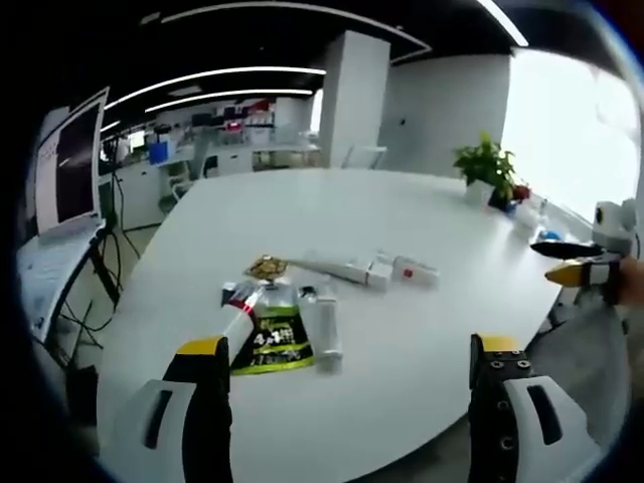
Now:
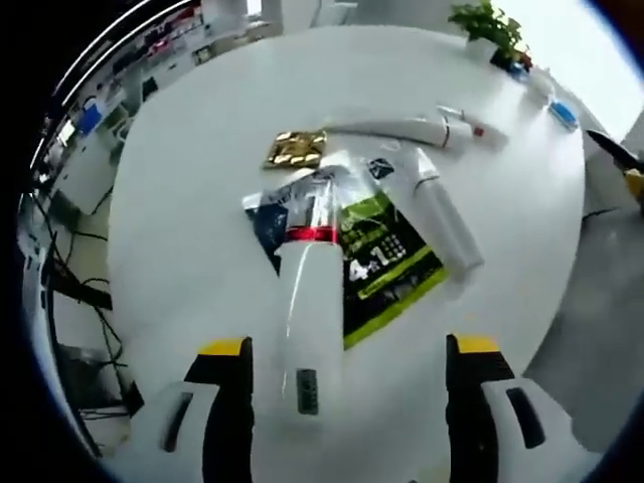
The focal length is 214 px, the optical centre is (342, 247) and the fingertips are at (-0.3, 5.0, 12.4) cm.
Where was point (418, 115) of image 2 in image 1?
[349, 261]
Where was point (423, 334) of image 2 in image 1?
[275, 390]
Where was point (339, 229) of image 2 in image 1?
[258, 314]
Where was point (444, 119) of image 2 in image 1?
[369, 265]
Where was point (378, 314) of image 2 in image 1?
[256, 366]
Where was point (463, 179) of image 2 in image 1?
[370, 309]
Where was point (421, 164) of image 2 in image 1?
[328, 292]
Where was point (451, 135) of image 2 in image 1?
[370, 277]
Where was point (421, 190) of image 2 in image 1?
[315, 306]
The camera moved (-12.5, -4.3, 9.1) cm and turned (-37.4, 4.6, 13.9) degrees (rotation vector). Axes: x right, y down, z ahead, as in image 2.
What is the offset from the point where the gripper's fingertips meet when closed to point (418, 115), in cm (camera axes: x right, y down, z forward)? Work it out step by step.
In image 1: (349, 261)
Lens distortion: too large to triangulate
Depth by eye ≈ 21.2 cm
Right of the camera ≈ 9.2 cm
Down from the camera ≈ -16.1 cm
Offset = (right, down, depth) - fingertips = (9.2, -16.1, 21.2) - (-0.3, 5.0, 12.4) = (9.5, -21.1, 8.8) cm
Between the fingers? no
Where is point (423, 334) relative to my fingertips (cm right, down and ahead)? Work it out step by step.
In image 1: (275, 390)
Lens distortion: too large to triangulate
Depth by eye ≈ 15.0 cm
Right of the camera ≈ 6.4 cm
Down from the camera ≈ 6.9 cm
Offset = (right, down, depth) - fingertips = (6.4, 6.9, 15.0) - (-0.3, 5.0, 12.4) = (6.7, 1.9, 2.6) cm
Between the fingers? no
